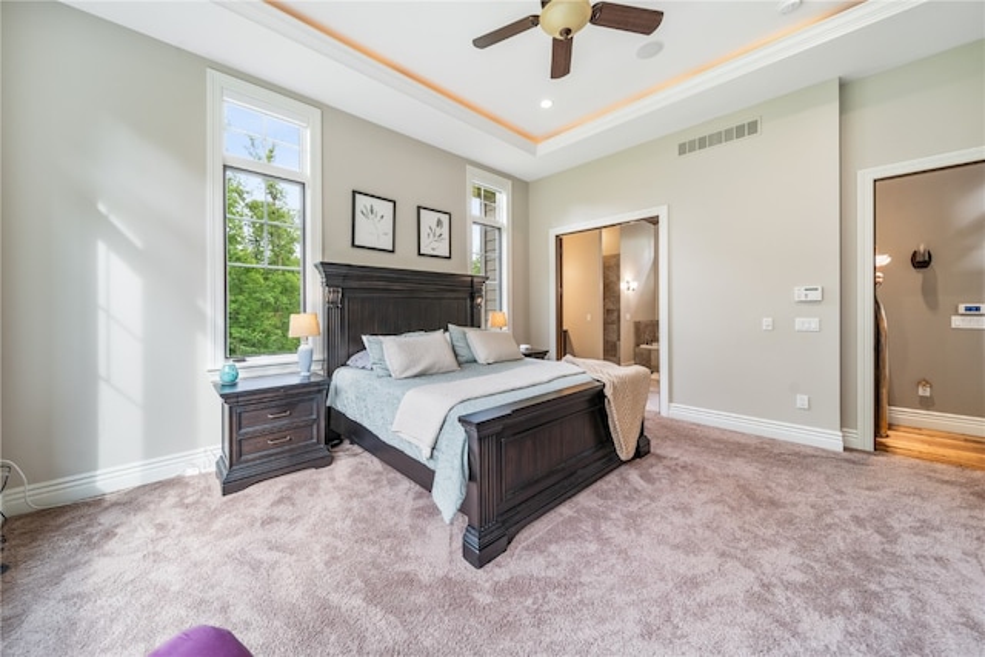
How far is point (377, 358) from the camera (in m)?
3.17
